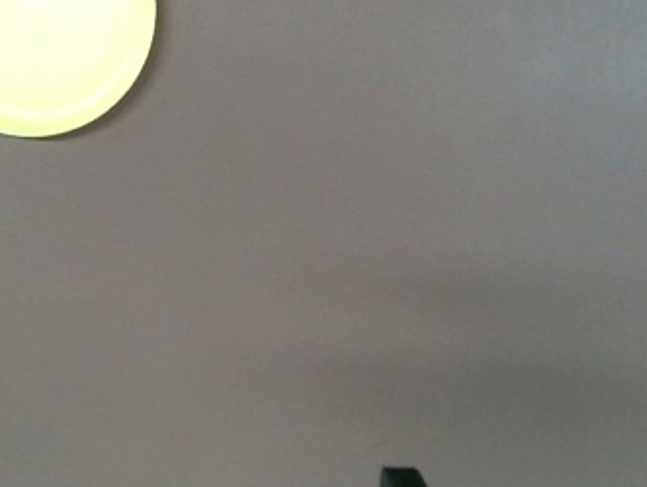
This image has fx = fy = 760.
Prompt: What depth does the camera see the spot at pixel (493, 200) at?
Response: That's 61 cm.

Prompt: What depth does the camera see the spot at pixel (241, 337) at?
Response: That's 61 cm.

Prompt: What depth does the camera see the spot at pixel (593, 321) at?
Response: That's 65 cm.

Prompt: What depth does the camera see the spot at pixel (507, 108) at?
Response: That's 60 cm.

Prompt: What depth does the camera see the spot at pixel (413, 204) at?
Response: That's 60 cm.

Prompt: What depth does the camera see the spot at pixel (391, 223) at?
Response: That's 60 cm.

